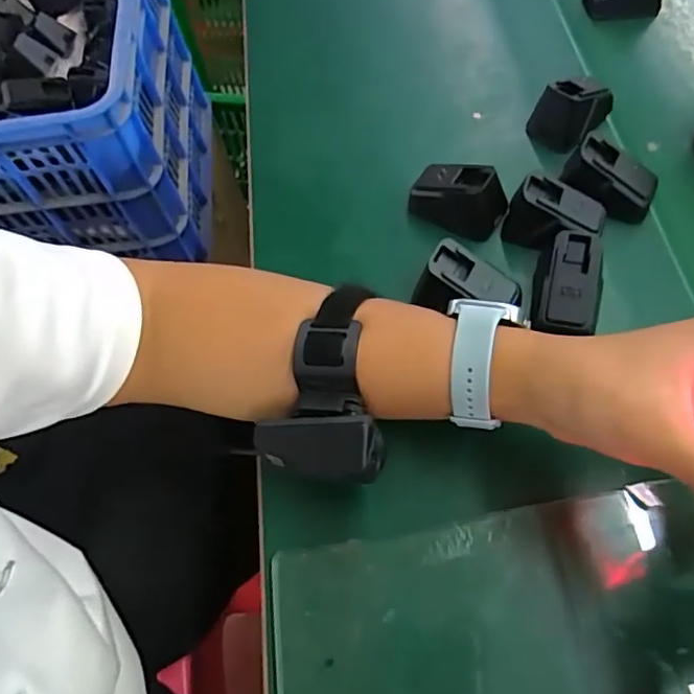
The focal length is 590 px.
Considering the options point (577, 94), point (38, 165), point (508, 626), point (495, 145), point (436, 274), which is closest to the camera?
point (508, 626)

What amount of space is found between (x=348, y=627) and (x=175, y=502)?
0.24m

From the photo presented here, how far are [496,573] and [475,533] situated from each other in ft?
0.08

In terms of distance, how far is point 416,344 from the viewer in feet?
1.02

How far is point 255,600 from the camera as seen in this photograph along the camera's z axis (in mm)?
741

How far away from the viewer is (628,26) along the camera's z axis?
52.1 centimetres

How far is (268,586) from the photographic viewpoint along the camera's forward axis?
332mm

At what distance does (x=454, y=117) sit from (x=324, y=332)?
276 mm

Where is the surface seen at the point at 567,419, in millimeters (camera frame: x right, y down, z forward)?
(101, 33, 261)

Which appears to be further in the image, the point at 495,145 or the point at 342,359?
the point at 495,145

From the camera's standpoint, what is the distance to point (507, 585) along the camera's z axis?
0.31 m

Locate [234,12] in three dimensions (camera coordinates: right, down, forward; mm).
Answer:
(-265, -806, 1411)

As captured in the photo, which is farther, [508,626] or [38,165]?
[38,165]

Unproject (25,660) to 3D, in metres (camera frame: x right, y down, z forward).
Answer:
(-0.162, 0.159, 0.322)

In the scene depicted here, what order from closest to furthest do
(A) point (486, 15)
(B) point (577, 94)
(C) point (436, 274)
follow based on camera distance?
1. (C) point (436, 274)
2. (B) point (577, 94)
3. (A) point (486, 15)

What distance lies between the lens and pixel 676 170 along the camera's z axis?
1.509 ft

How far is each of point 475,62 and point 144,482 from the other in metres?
0.46

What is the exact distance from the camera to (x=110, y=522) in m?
0.51

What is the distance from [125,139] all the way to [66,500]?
0.36 m

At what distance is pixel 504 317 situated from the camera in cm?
29.8

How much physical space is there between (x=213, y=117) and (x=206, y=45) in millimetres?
516

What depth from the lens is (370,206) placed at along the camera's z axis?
1.694 feet
